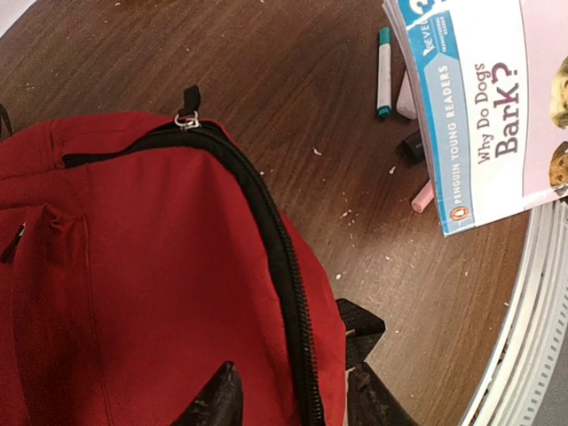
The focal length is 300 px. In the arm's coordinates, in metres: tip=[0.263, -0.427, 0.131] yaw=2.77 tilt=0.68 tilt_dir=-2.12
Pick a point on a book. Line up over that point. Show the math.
Book: at (485, 59)
Where the gripper would land: (294, 376)
Error right in the image ~ 0.087 m
Error up in the image ~ 0.129 m
Image right, in the arm's axes = (cos(yaw), sin(yaw)) = (cos(2.77), sin(2.77)) = (-0.932, 0.363)
Image up, in the arm's axes = (-sin(yaw), cos(yaw)) = (-0.363, -0.932)
Move = error right * image right + error up * image up = 0.087 * (-0.932, 0.363) + 0.129 * (-0.363, -0.932) = (-0.128, -0.089) m
New position = tip + move = (0.263, -0.427) + (-0.128, -0.089) = (0.135, -0.516) m
Distance to move = sqrt((-0.128)**2 + (-0.089)**2) = 0.156 m
Lined up before the move (within 0.02 m)? 0.156 >= 0.02, so no
